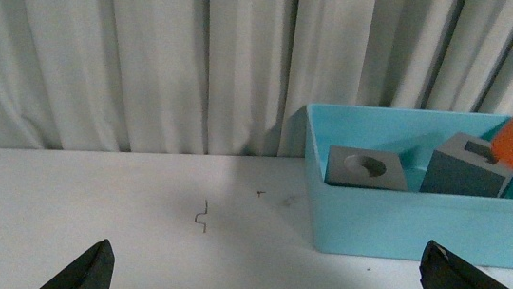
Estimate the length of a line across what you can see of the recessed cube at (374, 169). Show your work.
Real span ≈ 9.1 cm
Edges: (328, 164), (403, 173)
Apparent span = sqrt((403 - 328)^2 + (173 - 164)^2) = 76 px
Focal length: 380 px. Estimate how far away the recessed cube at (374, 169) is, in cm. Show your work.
Depth = focal length * real span / apparent span = 380 * 9.1 / 76 = 45.5 cm
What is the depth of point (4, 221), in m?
0.516
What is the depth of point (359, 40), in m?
0.540
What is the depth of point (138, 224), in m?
0.513
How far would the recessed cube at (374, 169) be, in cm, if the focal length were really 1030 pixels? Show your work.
Depth = focal length * real span / apparent span = 1030 * 9.1 / 76 = 123.3 cm
